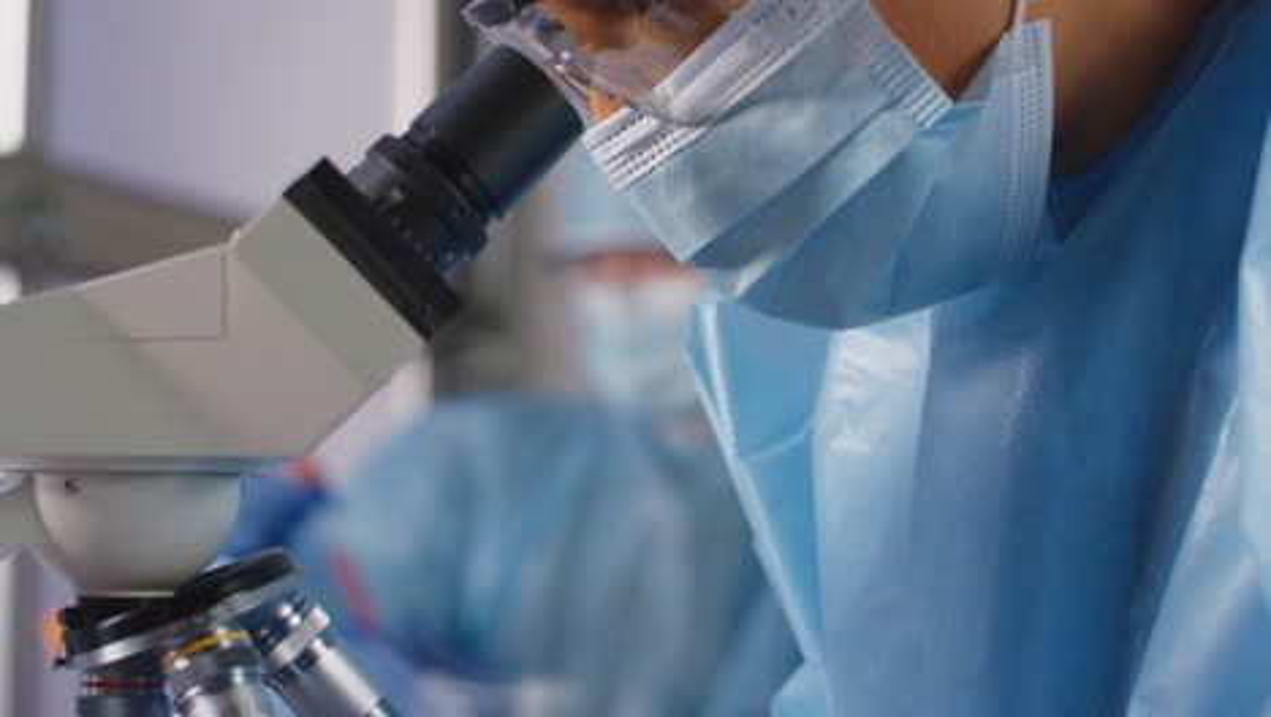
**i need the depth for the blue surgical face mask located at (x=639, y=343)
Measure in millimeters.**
Its depth is about 1946 millimeters.

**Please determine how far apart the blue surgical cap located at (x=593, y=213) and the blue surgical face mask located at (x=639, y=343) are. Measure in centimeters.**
Approximately 16.3 centimeters.

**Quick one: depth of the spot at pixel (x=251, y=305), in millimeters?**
Looks like 992 millimeters.

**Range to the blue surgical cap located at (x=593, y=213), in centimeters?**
It's about 204.0 centimeters away.

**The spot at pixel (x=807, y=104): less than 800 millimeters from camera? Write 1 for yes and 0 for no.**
0

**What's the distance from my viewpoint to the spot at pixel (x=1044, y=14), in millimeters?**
I'd say 1032 millimeters.

